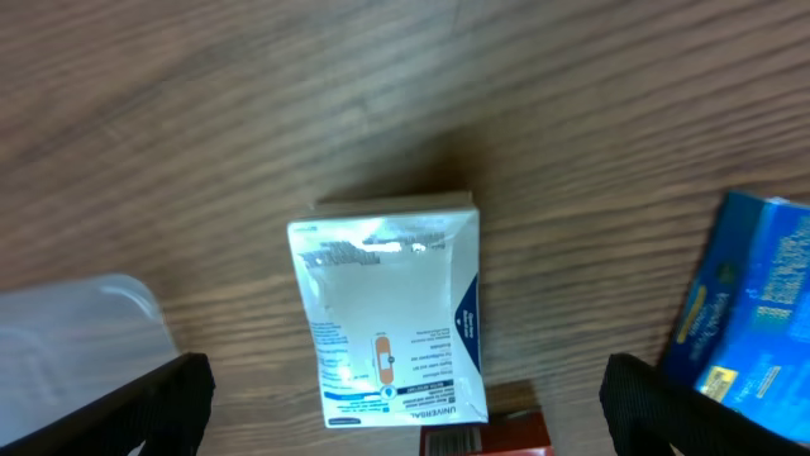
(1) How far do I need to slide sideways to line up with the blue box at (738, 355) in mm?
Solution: 151 to the right
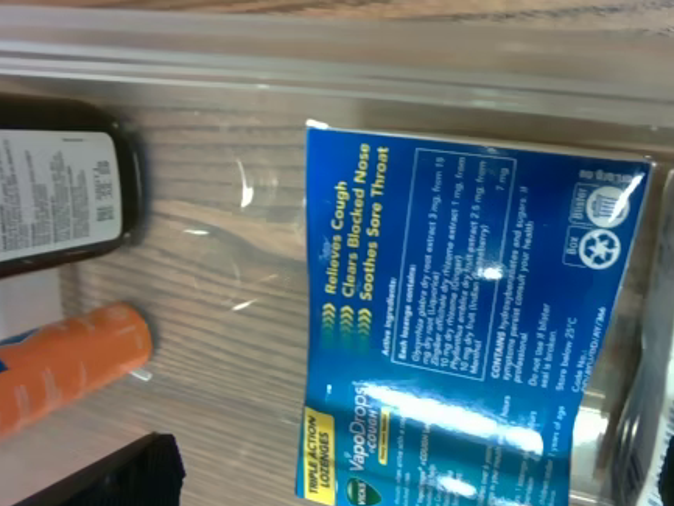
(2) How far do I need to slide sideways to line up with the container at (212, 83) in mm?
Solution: 68 to the left
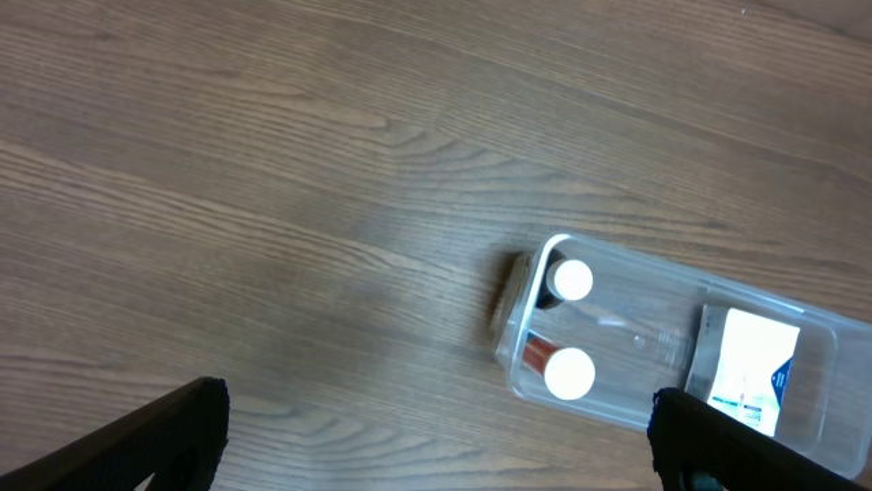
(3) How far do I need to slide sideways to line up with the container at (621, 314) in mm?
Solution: 185 to the right
